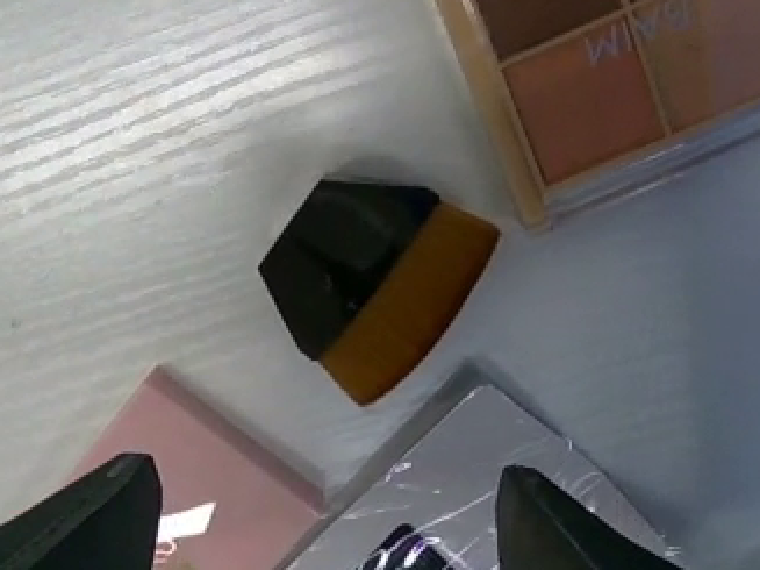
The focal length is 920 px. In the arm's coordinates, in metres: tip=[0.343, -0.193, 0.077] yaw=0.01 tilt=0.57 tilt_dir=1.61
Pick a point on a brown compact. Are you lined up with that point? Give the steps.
Brown compact: at (626, 10)
Spot straight below the gripper: (335, 388)
Offset right in the image ≈ 0.056 m
Offset up in the image ≈ 0.075 m
Image right, in the arm's axes = (cos(yaw), sin(yaw)) = (cos(0.01), sin(0.01)) = (1.000, 0.010)
Image up, in the arm's axes = (-sin(yaw), cos(yaw)) = (-0.010, 1.000)
Move = offset right * image right + offset up * image up = 0.056 * (1.000, 0.010) + 0.075 * (-0.010, 1.000) = (0.055, 0.076) m
New position = tip + move = (0.343, -0.193) + (0.055, 0.076) = (0.398, -0.117) m
Length of the move = sqrt(0.055^2 + 0.076^2) = 0.094 m
Lined up (within 0.02 m)? 0.094 >= 0.02, so no
